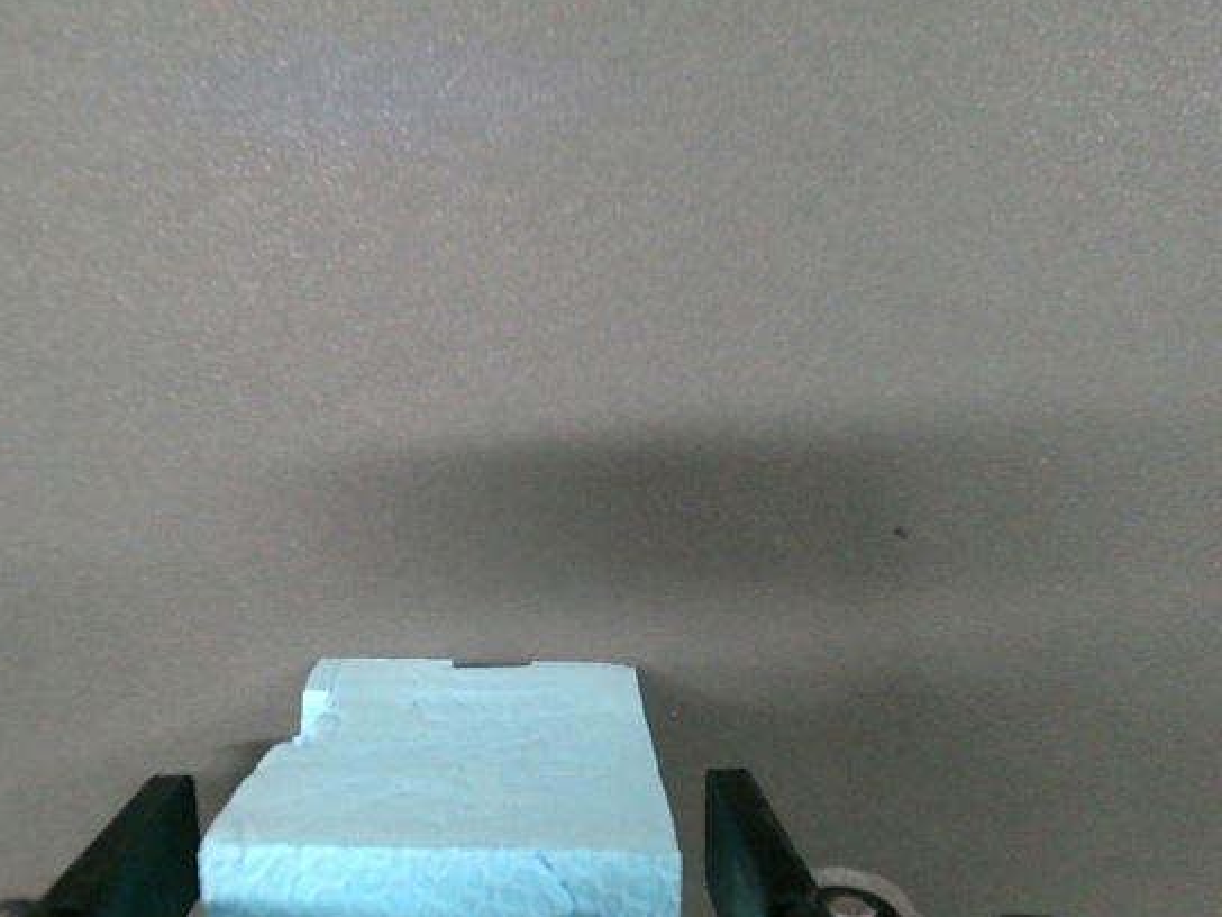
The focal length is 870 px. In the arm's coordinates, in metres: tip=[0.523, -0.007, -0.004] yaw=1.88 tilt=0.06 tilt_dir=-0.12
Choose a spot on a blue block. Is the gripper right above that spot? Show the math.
Blue block: pixel (448, 852)
Going straight down, the gripper lands at: (455, 829)
Error right in the picture ≈ 0.005 m
Error up in the picture ≈ 0.029 m, ignoring height (the point only appears below the landing spot because of the viewpoint)
Picture right, in the arm's axes = (cos(yaw), sin(yaw)) = (cos(1.88), sin(1.88)) = (-0.304, 0.953)
Picture up, in the arm's axes = (-sin(yaw), cos(yaw)) = (-0.953, -0.304)
Move = error right * picture right + error up * picture up = 0.005 * (-0.304, 0.953) + 0.029 * (-0.953, -0.304) = (-0.029, -0.004) m
New position = tip + move = (0.523, -0.007) + (-0.029, -0.004) = (0.494, -0.011) m
Distance to move = sqrt((-0.029)^2 + (-0.004)^2) = 0.029 m
Lined up (within 0.02 m)? 0.029 >= 0.02, so no
